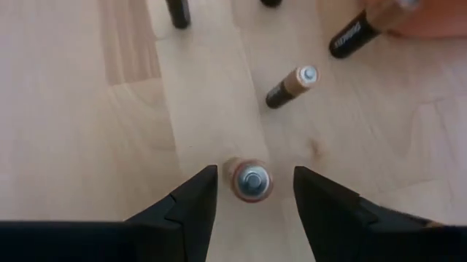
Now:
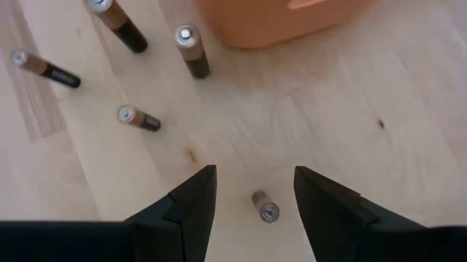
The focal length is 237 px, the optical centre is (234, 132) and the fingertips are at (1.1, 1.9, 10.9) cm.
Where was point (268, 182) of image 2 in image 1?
[394, 196]
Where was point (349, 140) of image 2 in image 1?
out of view
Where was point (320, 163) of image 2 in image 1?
[454, 189]
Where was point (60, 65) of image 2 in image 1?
out of view
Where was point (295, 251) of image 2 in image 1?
out of view
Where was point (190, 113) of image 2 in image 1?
[320, 97]
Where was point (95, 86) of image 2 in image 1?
[206, 32]
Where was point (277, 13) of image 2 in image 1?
out of view
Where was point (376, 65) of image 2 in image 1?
out of view
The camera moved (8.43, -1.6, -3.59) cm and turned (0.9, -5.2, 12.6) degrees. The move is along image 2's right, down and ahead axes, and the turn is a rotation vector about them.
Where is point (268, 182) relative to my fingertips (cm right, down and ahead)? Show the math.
Match in image 1: (394, 196)
Lens distortion: small
With the camera's turn undone = (394, 196) rotated by (-0.9, 5.2, -12.6) degrees = (440, 163)
Disparity in x = 440 - 268 = 172 px
Pixels from centre = 440 - 234 = 206 px
Depth = (focal length * move right - pixels from centre * move ahead) / disparity = (237 * 8.43 - 206 * (-3.59)) / 172 = (1997.91 - (-739.54)) / 172 = 2737.45 / 172 = 15.9 cm
Right of the camera = (x - centre x) * depth / focal length = (268 - 234) * 15.9 / 237 = 2.3 cm
Down from the camera = (y - centre y) * depth / focal length = (182 - 132) * 15.9 / 237 = 3.4 cm
From the fingertips = (right, down, depth) - fingertips = (2.3, 3.4, 15.9) - (1.1, 1.9, 10.9) = (1.2, 1.5, 5.0) cm
Would the fingertips close on that exact spot? no
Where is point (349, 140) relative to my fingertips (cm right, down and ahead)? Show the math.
Match in image 1: out of view, so can't triangulate
Depth by eye: about 15.9 cm
Right of the camera = (x - centre x) * depth / focal length = (349 - 234) * 15.9 / 237 = 7.7 cm
Down from the camera = (y - centre y) * depth / focal length = (140 - 132) * 15.9 / 237 = 0.5 cm
From the fingertips = (right, down, depth) - fingertips = (7.7, 0.5, 15.9) - (1.1, 1.9, 10.9) = (6.6, -1.4, 5.0) cm
Would the fingertips close on that exact spot? no
